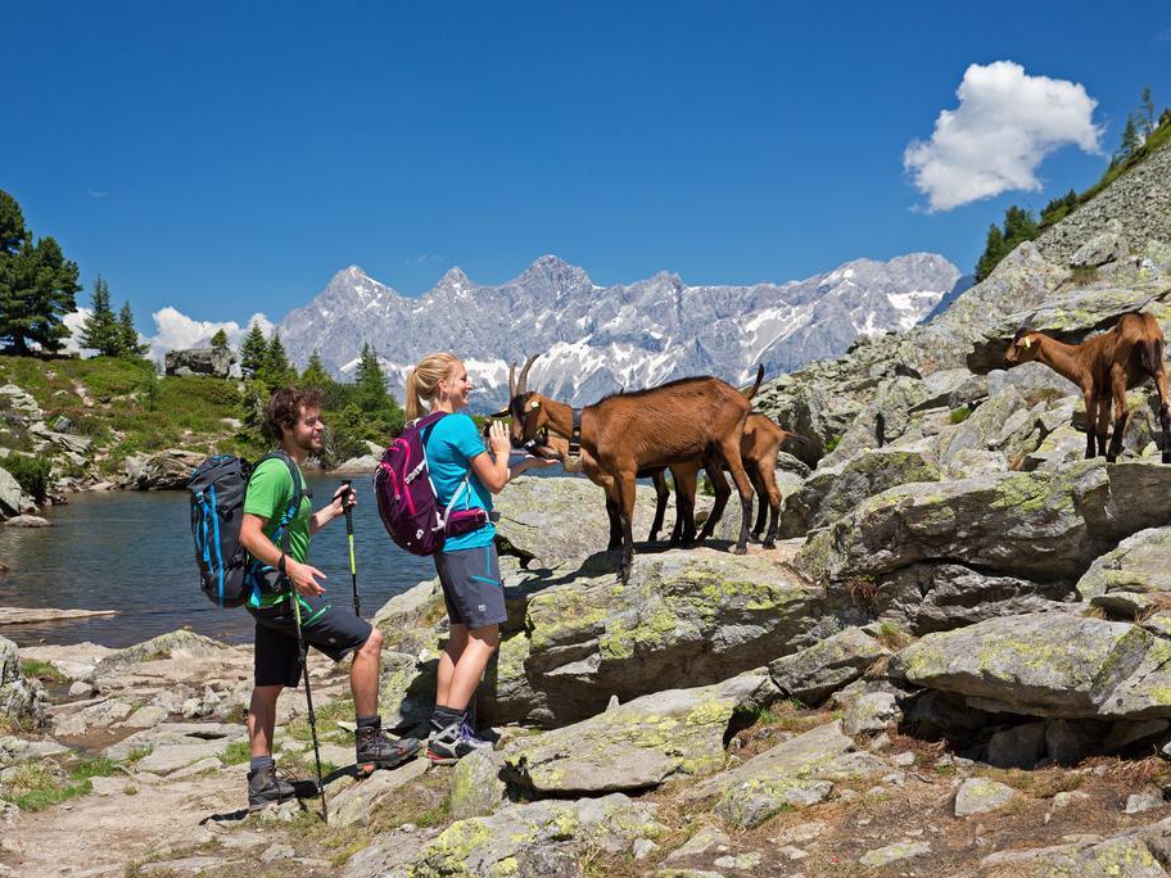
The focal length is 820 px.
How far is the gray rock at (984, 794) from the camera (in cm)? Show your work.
Opposite edges: (953, 801), (1015, 791)
Physical size ≈ 38.0 cm
Apparent size = √((1015 - 953)² + (801 - 791)²) = 63 px
Distance from the camera = focal length × physical size / apparent size = 820 × 38.0 / 63 = 494.6 cm
